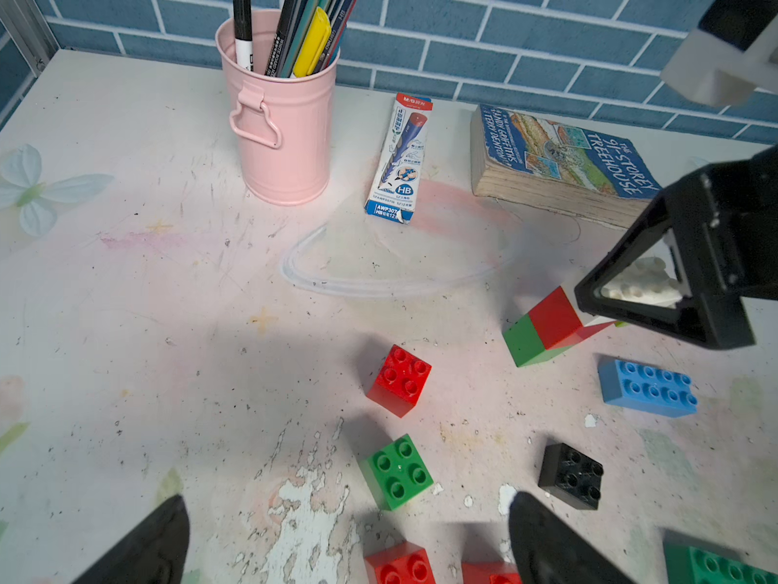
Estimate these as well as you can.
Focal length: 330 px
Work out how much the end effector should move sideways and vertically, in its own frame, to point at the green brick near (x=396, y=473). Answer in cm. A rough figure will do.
Right 3 cm, down 9 cm.

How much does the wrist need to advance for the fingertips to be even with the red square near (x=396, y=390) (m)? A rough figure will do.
0.12 m.

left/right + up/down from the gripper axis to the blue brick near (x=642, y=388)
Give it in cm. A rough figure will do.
Right 25 cm, down 9 cm.

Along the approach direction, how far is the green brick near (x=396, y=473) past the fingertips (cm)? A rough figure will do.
8 cm.

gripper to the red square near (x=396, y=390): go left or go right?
Right.

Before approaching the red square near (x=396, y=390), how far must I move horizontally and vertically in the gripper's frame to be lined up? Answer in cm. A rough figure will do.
Right 3 cm, down 6 cm.

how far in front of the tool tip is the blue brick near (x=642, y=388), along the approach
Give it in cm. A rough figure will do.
15 cm.

